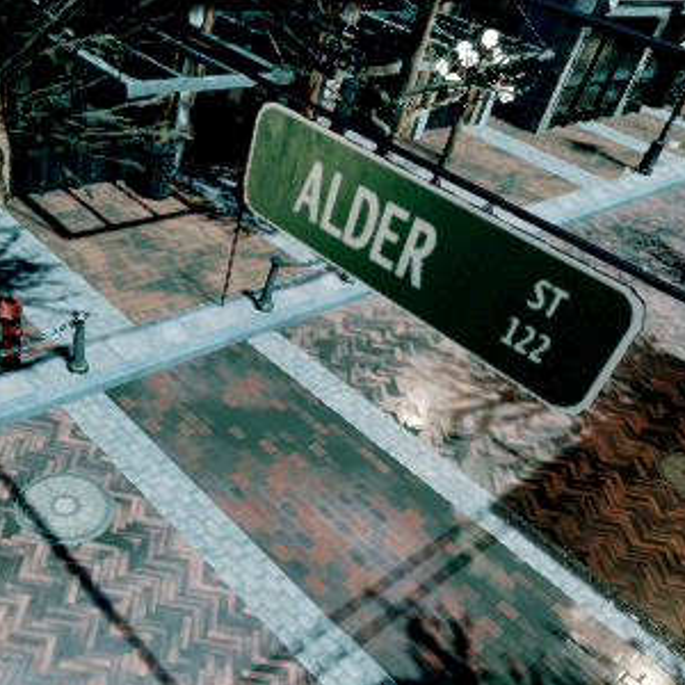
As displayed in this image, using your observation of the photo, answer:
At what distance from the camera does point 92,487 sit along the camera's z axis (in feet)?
24.9

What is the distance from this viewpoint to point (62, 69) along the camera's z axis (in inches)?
472

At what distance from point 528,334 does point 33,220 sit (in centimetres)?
1100

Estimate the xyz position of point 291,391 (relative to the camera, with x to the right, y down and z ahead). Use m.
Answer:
(-0.76, 0.72, 10.05)

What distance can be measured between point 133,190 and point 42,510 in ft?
26.4

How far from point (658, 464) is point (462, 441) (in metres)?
2.90

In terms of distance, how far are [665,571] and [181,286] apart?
757 cm

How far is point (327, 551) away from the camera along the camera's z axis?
25.7 feet

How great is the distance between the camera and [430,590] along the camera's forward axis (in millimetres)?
7811

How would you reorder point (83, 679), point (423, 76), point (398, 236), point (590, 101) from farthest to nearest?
1. point (590, 101)
2. point (423, 76)
3. point (83, 679)
4. point (398, 236)

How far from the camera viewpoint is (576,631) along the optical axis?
313 inches

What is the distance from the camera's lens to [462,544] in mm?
8527

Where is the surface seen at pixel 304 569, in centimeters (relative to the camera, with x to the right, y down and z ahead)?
(-42, 242, 752)

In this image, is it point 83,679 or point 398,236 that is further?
point 83,679

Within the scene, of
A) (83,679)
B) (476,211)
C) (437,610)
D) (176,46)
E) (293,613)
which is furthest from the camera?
(176,46)

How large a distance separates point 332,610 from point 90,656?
246 cm

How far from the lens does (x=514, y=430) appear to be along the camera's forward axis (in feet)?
35.3

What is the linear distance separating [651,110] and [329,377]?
23008 mm

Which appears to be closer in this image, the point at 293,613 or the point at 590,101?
the point at 293,613

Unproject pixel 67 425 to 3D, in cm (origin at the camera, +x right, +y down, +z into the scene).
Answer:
(-330, 101, 827)

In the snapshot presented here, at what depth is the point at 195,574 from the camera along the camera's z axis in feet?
23.1

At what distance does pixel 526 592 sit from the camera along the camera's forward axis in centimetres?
819

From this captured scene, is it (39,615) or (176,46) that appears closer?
(39,615)
